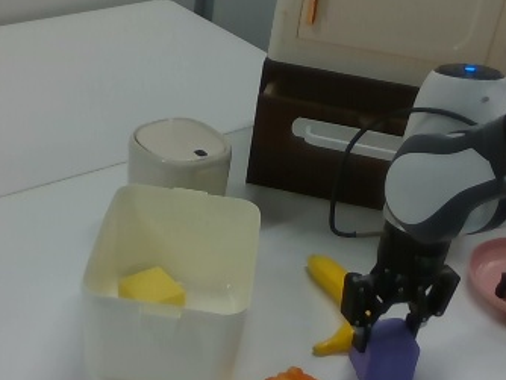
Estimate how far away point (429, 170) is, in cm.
81.9
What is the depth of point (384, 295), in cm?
104.6
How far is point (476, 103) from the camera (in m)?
0.897
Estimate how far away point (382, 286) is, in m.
1.036
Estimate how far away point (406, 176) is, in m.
0.837
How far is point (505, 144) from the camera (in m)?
0.759
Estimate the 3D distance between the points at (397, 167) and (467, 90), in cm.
12.0
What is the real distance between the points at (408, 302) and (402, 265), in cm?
7.4
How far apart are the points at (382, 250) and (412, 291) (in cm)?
6.9
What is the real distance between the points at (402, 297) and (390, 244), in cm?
7.9
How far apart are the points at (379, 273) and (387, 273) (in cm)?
0.9
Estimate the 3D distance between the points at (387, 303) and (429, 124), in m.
0.224
